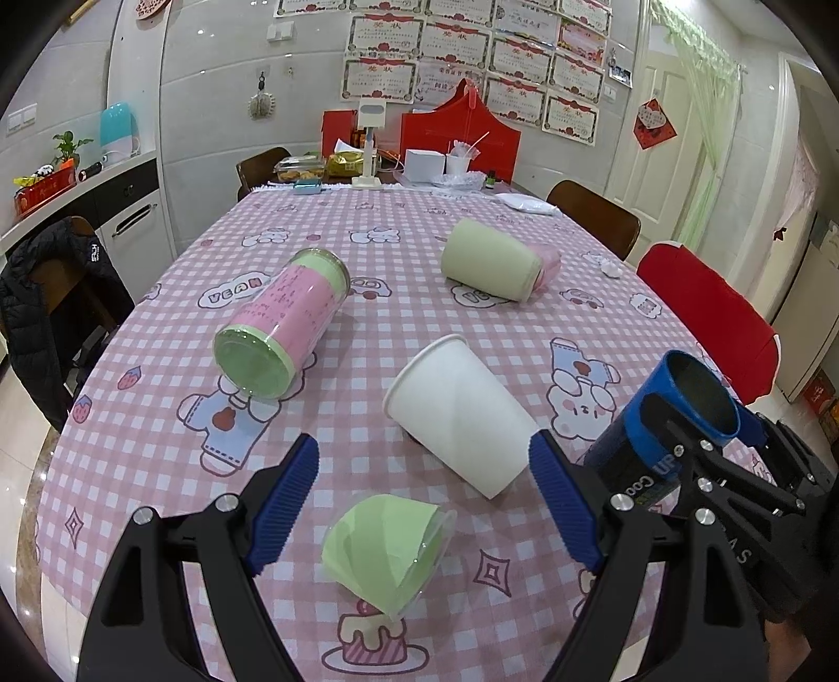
- Suppose someone rolled the blue cup at (x=633, y=437) directly at the white paper cup at (x=456, y=414). Would it head toward the left or right of the photo?
- left
- If a detector's box for the blue cup at (x=633, y=437) landed squarely on the white paper cup at (x=456, y=414), is the box displaced to the left or right of where it belongs?
- left
